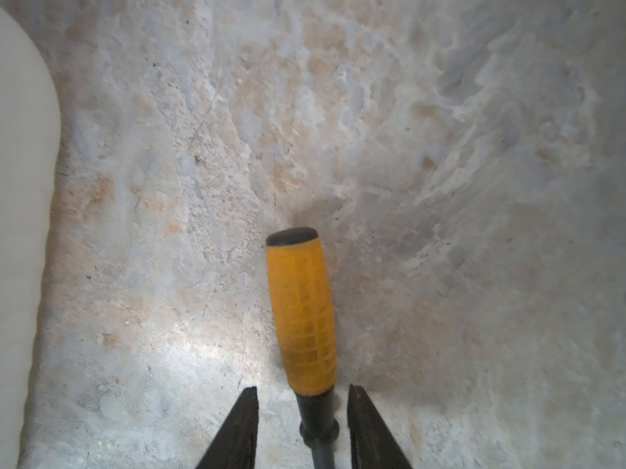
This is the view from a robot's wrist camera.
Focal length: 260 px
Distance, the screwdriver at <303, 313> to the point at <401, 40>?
97 mm
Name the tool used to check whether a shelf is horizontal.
A spirit level
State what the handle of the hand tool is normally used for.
It is normally used for gripping the tool while working with it.
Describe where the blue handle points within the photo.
The handle isn't blue but yellow-orange, and it runs roughly up and down the photo, with its dark end cap at the top.
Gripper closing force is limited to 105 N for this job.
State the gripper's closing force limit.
105 N
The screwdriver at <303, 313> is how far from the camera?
90 mm
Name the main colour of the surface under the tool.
Mottled grey and beige
